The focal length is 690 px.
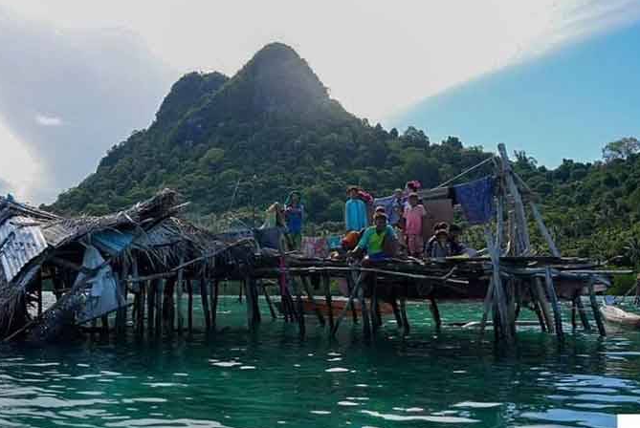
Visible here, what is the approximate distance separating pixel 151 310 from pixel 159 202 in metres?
3.10

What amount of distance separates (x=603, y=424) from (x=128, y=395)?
209 inches

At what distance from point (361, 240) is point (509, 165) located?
3.61 metres

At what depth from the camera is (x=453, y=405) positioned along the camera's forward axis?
8070 mm

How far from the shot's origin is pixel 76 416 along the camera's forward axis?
23.5 feet

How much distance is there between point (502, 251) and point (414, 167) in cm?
4926

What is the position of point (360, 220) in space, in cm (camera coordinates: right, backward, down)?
(97, -1699, 15)

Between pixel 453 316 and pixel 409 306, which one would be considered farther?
pixel 409 306

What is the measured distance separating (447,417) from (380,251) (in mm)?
7698

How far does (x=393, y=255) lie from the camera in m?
15.0

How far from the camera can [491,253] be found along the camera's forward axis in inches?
538

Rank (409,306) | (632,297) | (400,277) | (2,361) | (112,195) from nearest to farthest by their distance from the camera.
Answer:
(2,361), (400,277), (409,306), (632,297), (112,195)

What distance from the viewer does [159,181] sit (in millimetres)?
68646

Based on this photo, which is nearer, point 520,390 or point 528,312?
point 520,390

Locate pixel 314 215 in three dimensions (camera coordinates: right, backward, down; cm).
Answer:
(-51, -5723, 12)

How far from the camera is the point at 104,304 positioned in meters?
14.3

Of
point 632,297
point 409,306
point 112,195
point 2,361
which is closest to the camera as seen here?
point 2,361

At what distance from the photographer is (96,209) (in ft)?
177

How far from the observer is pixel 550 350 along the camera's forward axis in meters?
14.0

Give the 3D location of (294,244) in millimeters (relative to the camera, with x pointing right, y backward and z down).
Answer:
(-734, -19326, 843)

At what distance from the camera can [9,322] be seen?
1424 centimetres

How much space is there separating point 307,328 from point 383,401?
12509 mm
